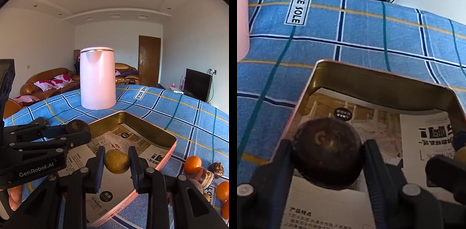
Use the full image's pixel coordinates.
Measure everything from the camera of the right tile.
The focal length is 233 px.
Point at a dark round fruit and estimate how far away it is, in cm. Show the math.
Location: (327, 150)
Edges: (292, 154), (362, 152)
Size in pixels = √((362 − 292)² + (154 − 152)²) = 70 px
Real size ≈ 3.3 cm
Depth = focal length × real size ÷ size in pixels = 233 × 3.3 ÷ 70 = 11.0 cm
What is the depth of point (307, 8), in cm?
40.0
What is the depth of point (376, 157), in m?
0.099
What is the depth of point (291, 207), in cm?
14.6
